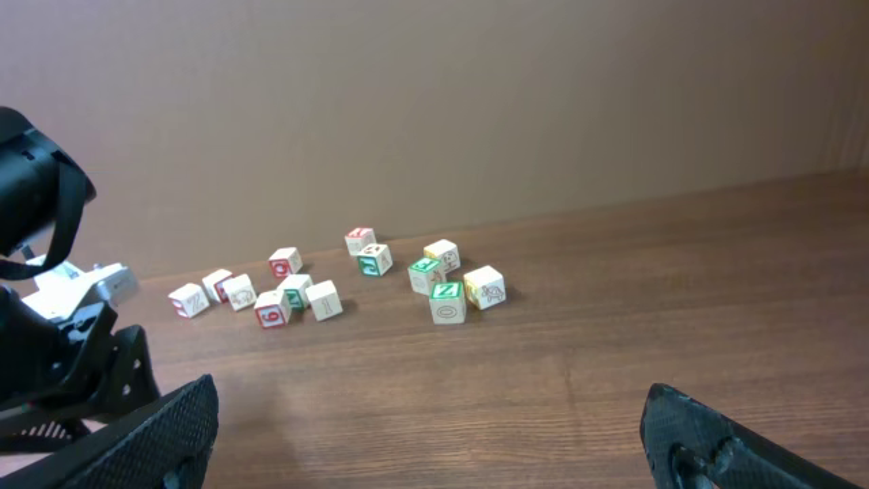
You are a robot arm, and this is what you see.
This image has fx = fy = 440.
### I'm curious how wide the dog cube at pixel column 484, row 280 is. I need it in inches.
roughly 1.5 inches

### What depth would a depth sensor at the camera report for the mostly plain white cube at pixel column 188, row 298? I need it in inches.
roughly 21.2 inches

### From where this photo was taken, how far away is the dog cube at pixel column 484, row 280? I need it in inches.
roughly 17.3 inches

